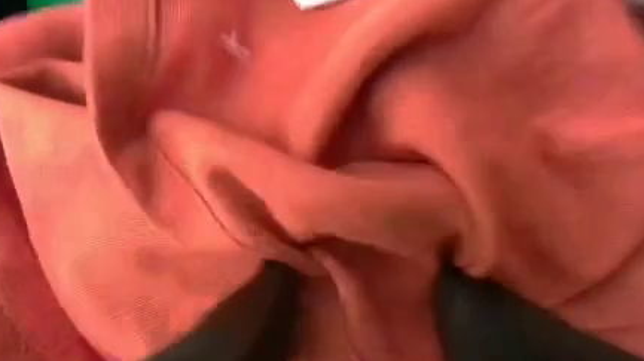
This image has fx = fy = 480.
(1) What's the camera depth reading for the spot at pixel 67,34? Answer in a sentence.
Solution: The picture puts the spot at pixel 67,34 at a depth of 12.1 centimeters.
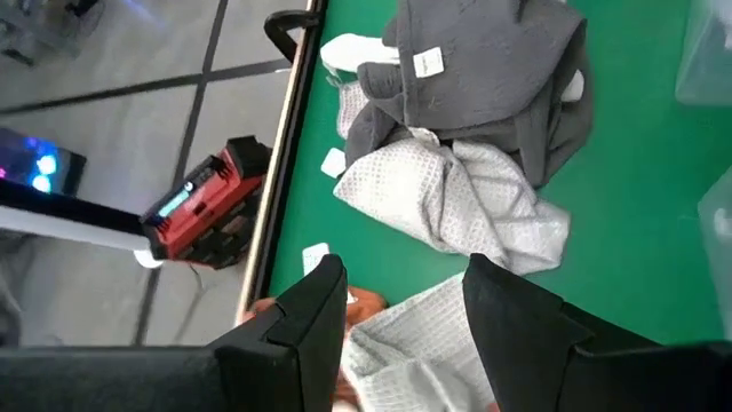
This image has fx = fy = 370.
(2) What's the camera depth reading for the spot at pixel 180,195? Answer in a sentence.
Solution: The picture puts the spot at pixel 180,195 at a depth of 126.0 centimeters.
